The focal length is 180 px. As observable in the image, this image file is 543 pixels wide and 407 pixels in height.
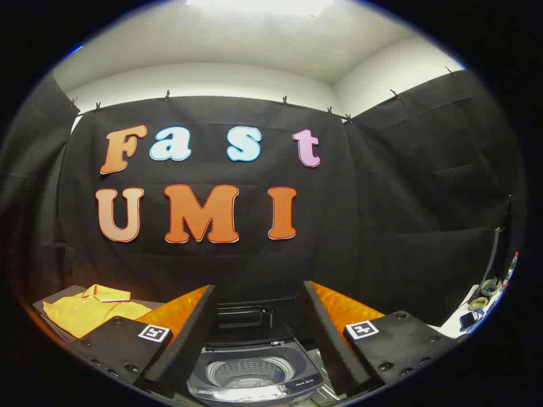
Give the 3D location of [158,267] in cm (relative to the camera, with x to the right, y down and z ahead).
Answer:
(-56.7, 37.1, 73.9)

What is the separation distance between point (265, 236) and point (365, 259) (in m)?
0.744

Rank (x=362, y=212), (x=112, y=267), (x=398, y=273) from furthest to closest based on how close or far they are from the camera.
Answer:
(x=362, y=212)
(x=398, y=273)
(x=112, y=267)

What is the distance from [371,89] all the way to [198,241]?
91.01 inches

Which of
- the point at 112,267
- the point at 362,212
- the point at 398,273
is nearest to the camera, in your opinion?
the point at 112,267

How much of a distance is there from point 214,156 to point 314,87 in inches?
73.28

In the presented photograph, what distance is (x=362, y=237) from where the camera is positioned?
1147mm

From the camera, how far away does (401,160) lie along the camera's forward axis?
0.969m

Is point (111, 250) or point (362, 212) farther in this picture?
point (362, 212)

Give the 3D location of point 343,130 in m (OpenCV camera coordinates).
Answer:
(0.613, -0.697, 1.329)

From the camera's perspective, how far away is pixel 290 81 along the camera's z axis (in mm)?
1665

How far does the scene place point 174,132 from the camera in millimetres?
858

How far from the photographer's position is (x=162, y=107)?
0.838 metres

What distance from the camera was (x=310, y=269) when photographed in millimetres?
1046

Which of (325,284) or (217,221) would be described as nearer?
(217,221)

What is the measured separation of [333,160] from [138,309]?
1407 mm

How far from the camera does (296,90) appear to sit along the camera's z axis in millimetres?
1664

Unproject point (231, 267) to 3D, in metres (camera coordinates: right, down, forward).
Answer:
(-0.203, 0.379, 0.876)

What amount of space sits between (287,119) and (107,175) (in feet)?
3.973

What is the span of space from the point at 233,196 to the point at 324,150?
0.751 m

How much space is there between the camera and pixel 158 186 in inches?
31.02

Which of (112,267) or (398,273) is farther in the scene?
(398,273)

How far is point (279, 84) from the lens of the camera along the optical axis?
158.6 centimetres
